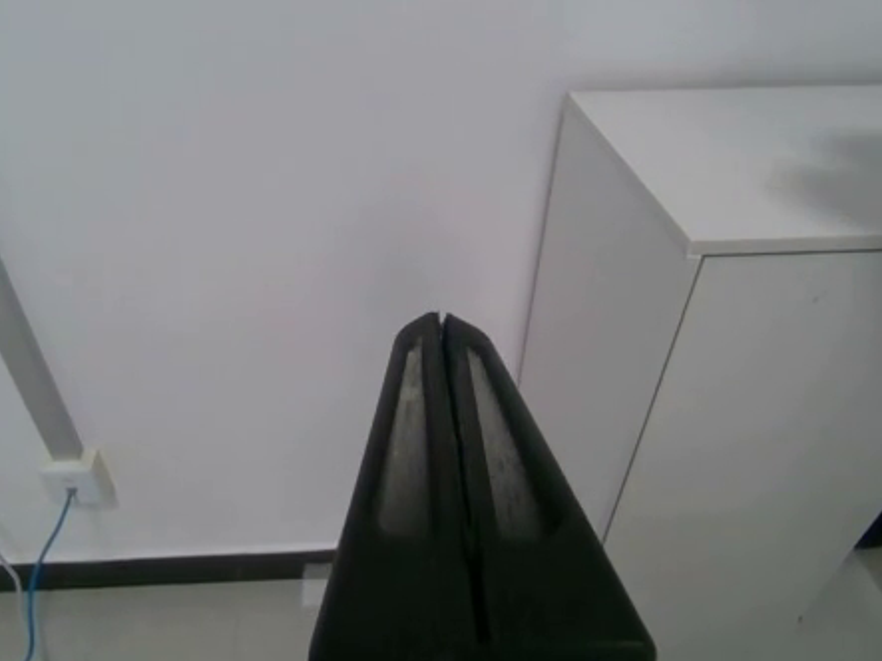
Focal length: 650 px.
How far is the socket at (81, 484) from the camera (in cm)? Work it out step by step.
Physical size ≈ 6.6 cm
Opposite edges: (51, 494), (108, 476)
Size in the image = √((108 − 51)² + (494 − 476)²) = 60 px
Depth = focal length × physical size ÷ size in the image = 650 × 6.6 ÷ 60 = 71.5 cm
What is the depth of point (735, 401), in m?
0.382
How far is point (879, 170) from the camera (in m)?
0.368
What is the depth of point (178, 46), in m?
0.457
